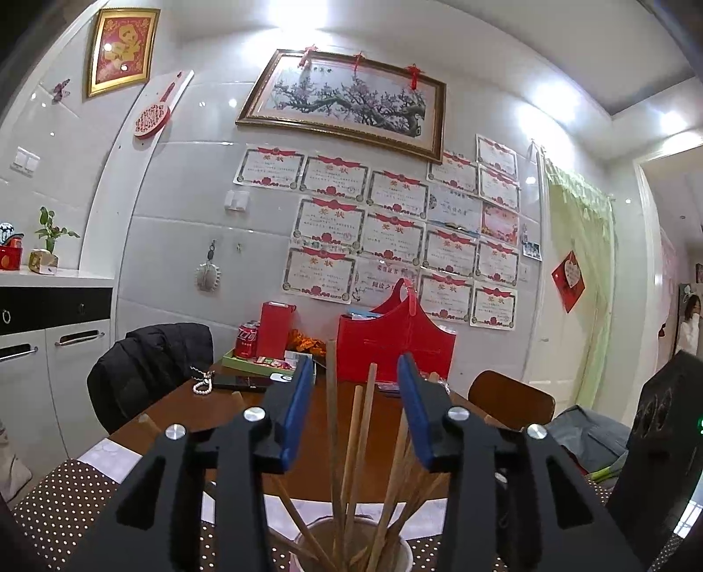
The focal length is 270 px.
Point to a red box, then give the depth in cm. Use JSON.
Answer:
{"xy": [275, 330], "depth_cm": 87.6}

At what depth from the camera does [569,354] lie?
1.312 metres

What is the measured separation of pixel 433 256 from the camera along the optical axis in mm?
1096

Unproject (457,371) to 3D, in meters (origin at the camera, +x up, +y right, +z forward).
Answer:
(-0.341, 0.460, 1.112)

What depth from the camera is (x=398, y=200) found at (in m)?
1.076

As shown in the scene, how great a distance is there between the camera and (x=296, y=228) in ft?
3.351

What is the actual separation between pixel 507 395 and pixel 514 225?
0.836m

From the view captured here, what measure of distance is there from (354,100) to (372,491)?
54.79 inches

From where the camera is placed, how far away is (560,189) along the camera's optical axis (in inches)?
47.70

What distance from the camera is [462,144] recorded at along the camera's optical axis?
112.2 cm

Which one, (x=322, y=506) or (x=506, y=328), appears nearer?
(x=322, y=506)

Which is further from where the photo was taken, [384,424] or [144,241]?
[144,241]

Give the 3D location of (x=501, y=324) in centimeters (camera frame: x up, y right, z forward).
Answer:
(-14.0, 69.7, 114.3)

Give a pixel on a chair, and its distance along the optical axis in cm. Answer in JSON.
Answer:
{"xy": [150, 365], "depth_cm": 48.1}

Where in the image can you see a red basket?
(396,348)

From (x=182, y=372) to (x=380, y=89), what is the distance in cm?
142.1

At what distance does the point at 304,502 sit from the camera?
0.265m

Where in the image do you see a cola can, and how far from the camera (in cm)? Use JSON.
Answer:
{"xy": [246, 339], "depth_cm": 82.9}

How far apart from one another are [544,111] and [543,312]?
143.8cm

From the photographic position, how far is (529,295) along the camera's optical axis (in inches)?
46.04

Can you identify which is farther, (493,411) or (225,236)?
(225,236)
